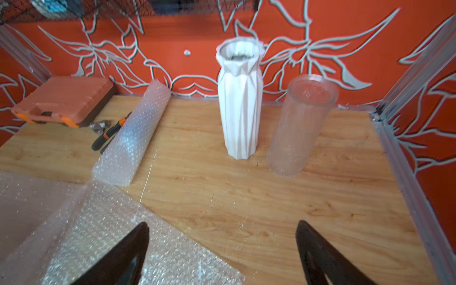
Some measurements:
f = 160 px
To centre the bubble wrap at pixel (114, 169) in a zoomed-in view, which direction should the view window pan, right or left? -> left
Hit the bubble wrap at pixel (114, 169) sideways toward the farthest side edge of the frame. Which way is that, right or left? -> right
